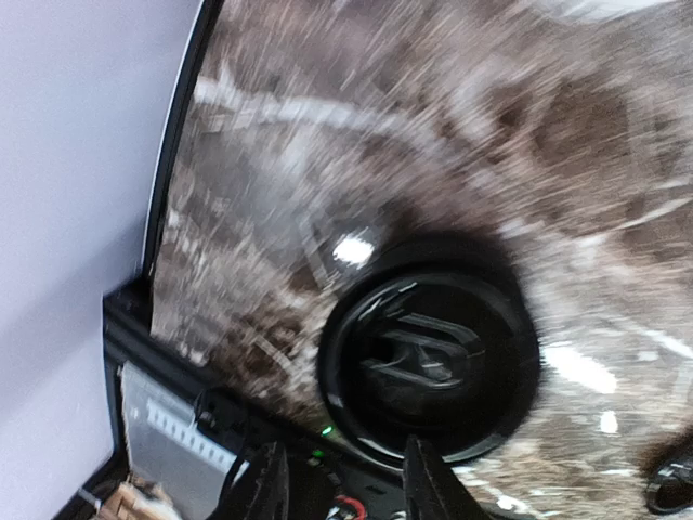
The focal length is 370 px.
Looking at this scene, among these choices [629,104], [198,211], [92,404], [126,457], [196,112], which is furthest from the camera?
[126,457]

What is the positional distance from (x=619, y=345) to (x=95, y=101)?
0.34m

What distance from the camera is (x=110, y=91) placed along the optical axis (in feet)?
0.59

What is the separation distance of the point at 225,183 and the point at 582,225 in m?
0.19

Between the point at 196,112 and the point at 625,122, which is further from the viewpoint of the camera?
the point at 196,112

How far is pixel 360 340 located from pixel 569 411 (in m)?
0.16

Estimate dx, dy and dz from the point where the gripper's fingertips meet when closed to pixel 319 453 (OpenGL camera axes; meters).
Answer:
(-0.015, -0.088, -0.159)

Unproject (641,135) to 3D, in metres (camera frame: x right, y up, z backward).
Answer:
(0.148, 0.061, -0.131)

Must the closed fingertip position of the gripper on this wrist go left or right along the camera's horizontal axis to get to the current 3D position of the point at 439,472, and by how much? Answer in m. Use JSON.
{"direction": "right", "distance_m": 0.020}

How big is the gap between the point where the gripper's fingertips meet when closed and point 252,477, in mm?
30

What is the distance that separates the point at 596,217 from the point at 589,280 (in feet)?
0.11

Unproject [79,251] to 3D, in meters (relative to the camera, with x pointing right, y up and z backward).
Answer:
(-0.190, 0.007, -0.229)

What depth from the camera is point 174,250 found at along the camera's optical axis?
233 mm

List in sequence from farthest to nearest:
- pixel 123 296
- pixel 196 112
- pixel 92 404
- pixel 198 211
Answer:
pixel 92 404 → pixel 123 296 → pixel 198 211 → pixel 196 112

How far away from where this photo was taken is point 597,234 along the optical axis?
0.510 ft

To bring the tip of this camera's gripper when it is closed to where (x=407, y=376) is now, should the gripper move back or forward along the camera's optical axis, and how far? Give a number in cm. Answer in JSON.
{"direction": "forward", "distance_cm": 5.3}

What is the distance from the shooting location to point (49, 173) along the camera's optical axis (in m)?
0.17

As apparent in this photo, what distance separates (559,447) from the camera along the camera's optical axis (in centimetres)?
20.5

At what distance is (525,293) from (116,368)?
353mm

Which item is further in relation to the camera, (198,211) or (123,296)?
(123,296)

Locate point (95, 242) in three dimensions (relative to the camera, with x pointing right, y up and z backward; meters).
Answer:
(-0.183, 0.015, -0.241)

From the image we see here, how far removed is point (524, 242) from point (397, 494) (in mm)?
216

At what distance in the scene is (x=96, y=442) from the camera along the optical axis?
0.35m

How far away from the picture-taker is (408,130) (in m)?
0.17

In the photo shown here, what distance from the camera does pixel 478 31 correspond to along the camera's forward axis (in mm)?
140

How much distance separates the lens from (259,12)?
0.534 feet
